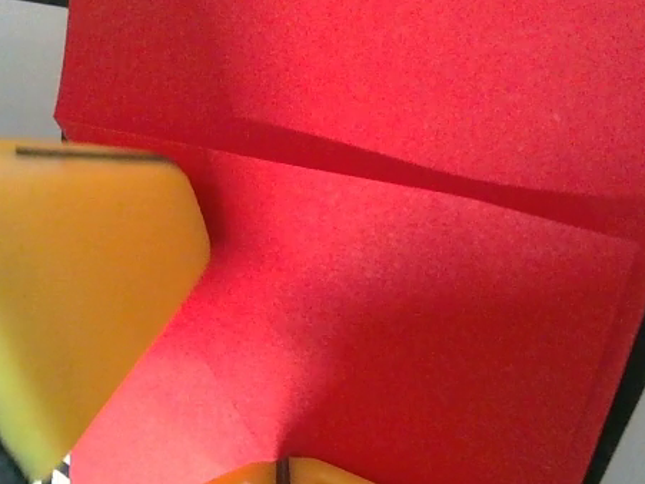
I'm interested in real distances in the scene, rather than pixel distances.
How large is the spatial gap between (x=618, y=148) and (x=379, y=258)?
3.0cm

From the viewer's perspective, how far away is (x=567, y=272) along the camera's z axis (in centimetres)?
6.7

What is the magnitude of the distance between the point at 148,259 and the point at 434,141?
0.127ft

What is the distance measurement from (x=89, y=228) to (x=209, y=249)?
0.02 m

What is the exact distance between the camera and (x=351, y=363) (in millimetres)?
81

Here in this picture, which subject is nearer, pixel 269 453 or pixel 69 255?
pixel 69 255

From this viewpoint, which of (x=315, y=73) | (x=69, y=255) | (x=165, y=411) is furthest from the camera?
(x=165, y=411)

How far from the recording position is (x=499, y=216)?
70 millimetres

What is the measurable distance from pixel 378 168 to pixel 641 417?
0.143ft

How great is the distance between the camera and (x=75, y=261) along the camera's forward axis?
0.197ft

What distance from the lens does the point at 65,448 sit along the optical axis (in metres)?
0.06

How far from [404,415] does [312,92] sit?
4.7 centimetres

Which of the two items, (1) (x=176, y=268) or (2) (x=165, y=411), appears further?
(2) (x=165, y=411)

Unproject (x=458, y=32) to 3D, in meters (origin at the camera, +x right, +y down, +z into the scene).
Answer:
(0.016, -0.025, 0.070)

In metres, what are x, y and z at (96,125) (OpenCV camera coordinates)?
(-0.041, -0.021, 0.100)

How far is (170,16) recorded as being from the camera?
0.09 metres

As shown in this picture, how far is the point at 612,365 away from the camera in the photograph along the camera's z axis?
67 mm

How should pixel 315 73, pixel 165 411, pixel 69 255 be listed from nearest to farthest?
pixel 69 255
pixel 315 73
pixel 165 411

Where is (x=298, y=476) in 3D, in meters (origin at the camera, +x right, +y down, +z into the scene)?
(-0.004, 0.034, 0.080)

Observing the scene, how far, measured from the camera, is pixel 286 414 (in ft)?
0.29

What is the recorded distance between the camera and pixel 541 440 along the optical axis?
0.234 feet

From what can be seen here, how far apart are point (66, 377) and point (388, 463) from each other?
4.7 cm
